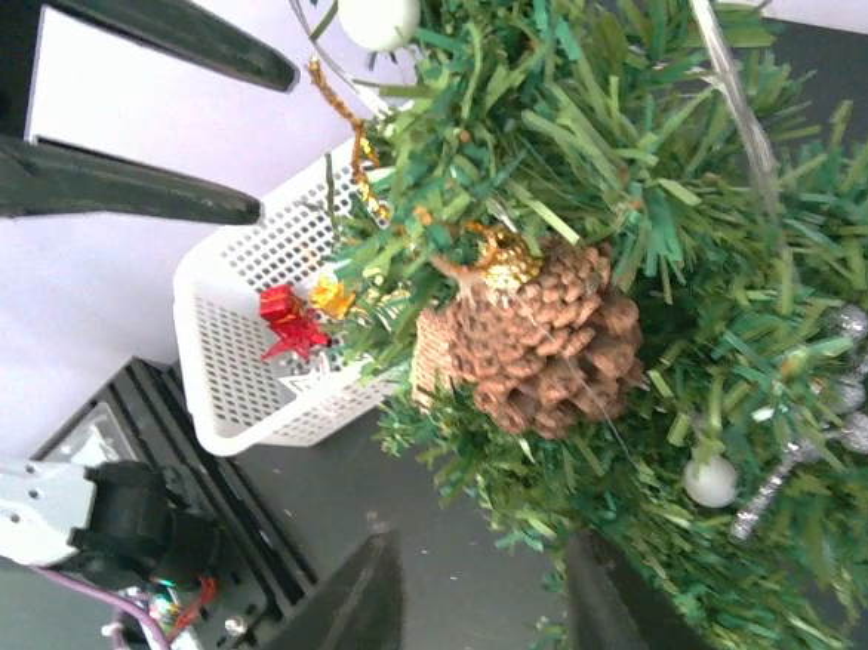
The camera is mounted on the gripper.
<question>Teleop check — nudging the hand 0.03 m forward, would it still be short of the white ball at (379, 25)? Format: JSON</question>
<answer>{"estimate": true}</answer>
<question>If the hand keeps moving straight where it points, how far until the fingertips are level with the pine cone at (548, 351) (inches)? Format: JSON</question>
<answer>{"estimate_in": 1.1}</answer>
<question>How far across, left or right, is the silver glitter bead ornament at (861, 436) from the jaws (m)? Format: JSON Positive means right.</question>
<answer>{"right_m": 0.085}</answer>
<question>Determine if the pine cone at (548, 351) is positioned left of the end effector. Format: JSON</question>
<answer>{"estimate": false}</answer>
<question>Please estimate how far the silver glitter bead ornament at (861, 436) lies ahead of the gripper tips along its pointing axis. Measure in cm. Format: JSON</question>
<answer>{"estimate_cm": 3.8}</answer>
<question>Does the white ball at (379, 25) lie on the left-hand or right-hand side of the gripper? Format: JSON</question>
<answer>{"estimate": "left"}</answer>
